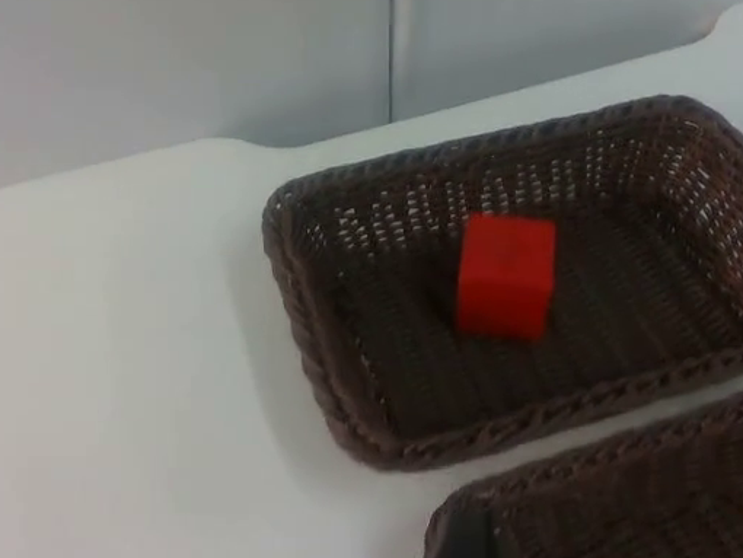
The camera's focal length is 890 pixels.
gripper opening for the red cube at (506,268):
5.0 cm.
